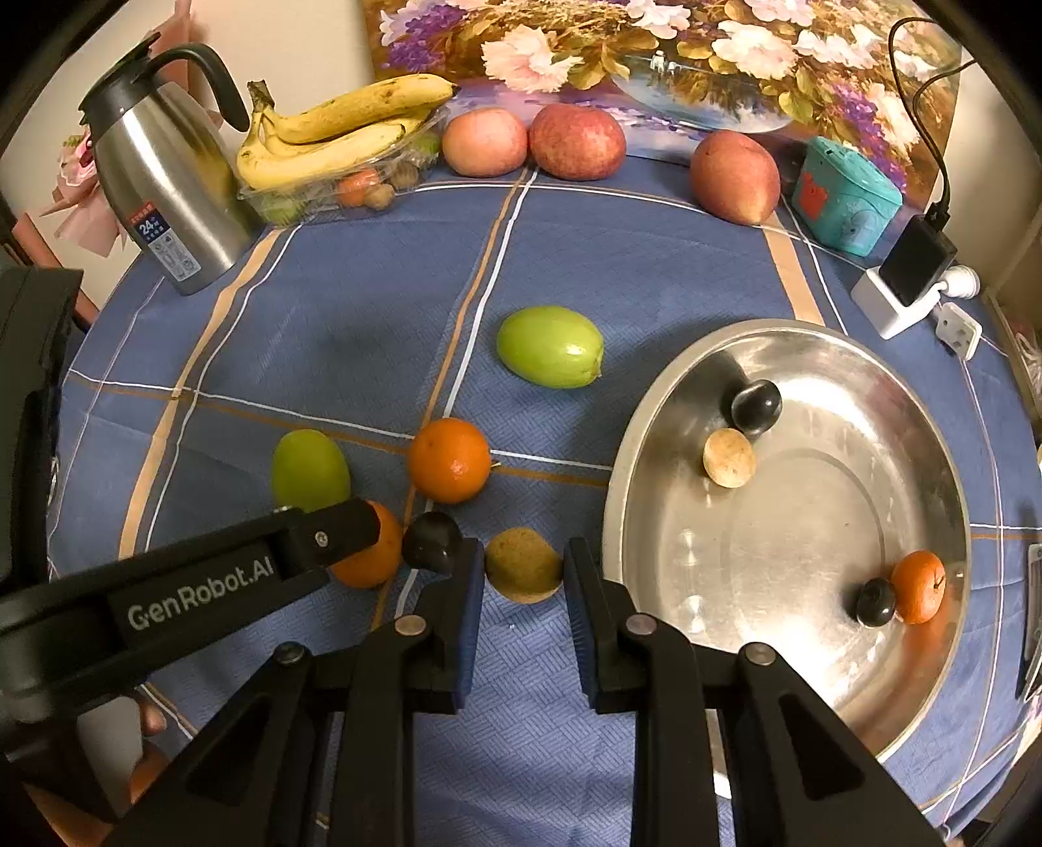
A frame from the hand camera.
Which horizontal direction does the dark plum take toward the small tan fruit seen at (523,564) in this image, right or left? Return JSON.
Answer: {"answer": "left"}
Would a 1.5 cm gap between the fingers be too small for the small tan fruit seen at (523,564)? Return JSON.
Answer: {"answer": true}
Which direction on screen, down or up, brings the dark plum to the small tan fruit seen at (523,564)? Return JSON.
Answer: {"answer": "down"}
